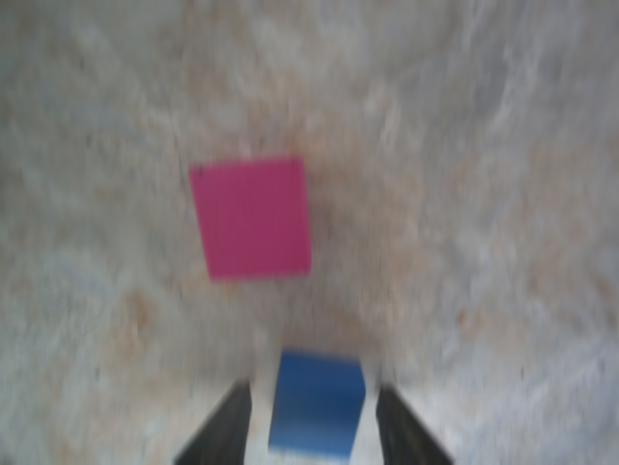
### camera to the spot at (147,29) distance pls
7.6cm.

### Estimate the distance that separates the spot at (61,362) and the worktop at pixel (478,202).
16.2cm.

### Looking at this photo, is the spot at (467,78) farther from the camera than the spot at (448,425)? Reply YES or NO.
NO.

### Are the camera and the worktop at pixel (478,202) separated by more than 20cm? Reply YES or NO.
NO.

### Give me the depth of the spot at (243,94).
7.8cm.

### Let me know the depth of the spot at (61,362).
10.2cm.

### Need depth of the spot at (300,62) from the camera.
7.6cm.

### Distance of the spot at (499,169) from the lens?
7.9cm.

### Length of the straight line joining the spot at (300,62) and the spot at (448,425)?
13.5cm.

